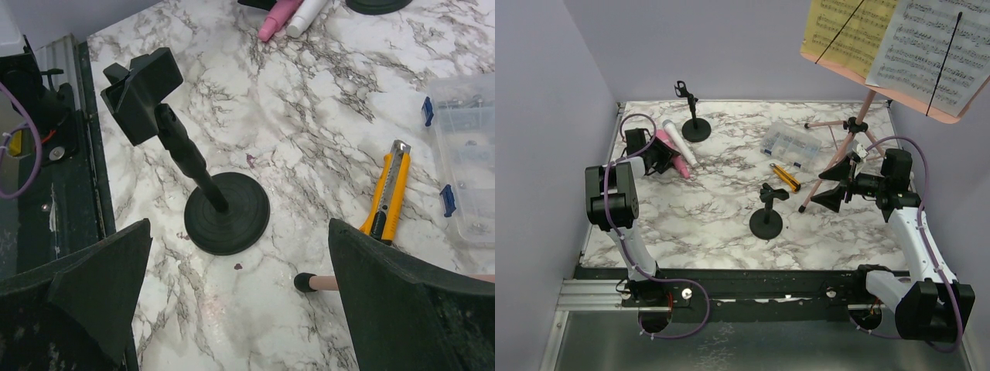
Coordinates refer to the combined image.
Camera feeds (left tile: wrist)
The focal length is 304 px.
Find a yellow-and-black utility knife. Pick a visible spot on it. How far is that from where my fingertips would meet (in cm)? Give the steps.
Where the fingertips would meet: pixel (237, 227), depth ≈ 14.9 cm
Yellow-and-black utility knife: pixel (389, 193), depth ≈ 33.6 cm
Forward = object depth − fingertip depth = 33.6 − 14.9 = 18.7 cm
Right of the fingertips ≈ 16.1 cm
Down from the fingertips ≈ -1.4 cm
Total distance = √(forward² + right² + down²) = √(18.7² + 16.1² + (-1.4)²) = 24.7 cm
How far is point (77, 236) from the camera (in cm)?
42.6
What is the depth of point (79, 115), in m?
0.553
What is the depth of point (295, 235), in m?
0.354
